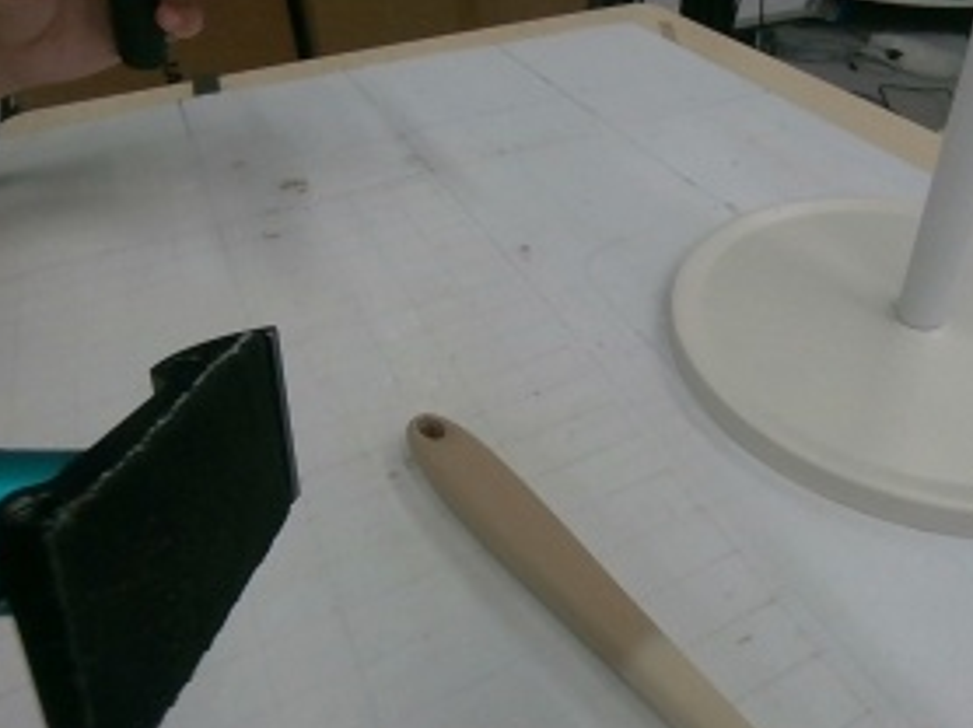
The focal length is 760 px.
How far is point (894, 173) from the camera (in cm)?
44.1
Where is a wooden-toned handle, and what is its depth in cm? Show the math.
Location: (526, 537)
Opposite edges: (557, 611), (601, 567)
Size in pixels = sqrt((601 - 557)^2 + (611 - 567)^2) = 62 px
Real size: about 1.8 cm
Depth = focal length * real size / size in pixels = 760 * 1.8 / 62 = 22.1 cm
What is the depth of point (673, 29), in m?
0.713
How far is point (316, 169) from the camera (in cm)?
46.7
